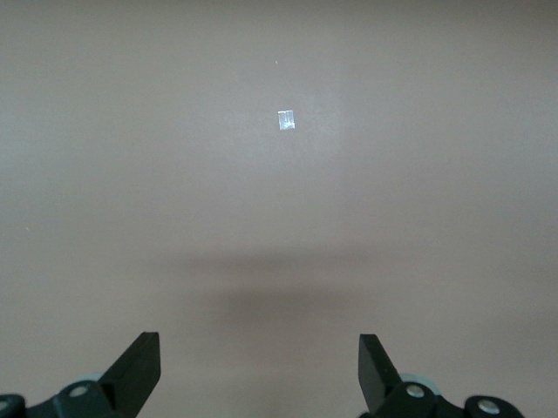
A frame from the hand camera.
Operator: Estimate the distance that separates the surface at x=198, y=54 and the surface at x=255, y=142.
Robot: 6.5 inches
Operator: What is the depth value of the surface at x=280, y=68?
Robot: 21.1 inches
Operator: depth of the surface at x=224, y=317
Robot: 23.2 inches
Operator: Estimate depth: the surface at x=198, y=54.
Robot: 21.0 inches
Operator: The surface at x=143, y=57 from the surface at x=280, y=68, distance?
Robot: 8.6 inches
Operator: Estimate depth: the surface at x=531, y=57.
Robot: 21.0 inches
